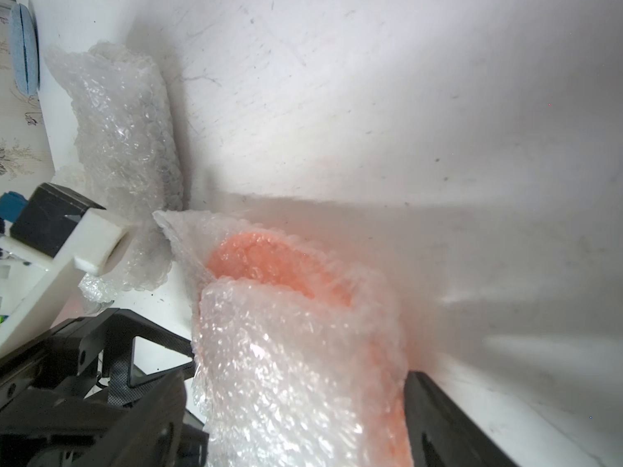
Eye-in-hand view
> The point at (554, 384): less than 8 inches from camera? (Y/N)
Y
> How far from the point at (280, 73) is the point at (36, 439), in inches?
The point at (36, 439) and the point at (280, 73) sit about 7.5 inches from each other.
> distance from camera to the point at (279, 6), in inches?
The estimated depth of the point at (279, 6) from the camera is 4.9 inches.
> What is the direct line distance between the point at (554, 384) and the point at (279, 6), in inches?
Between the point at (554, 384) and the point at (279, 6), the distance is 6.7 inches.
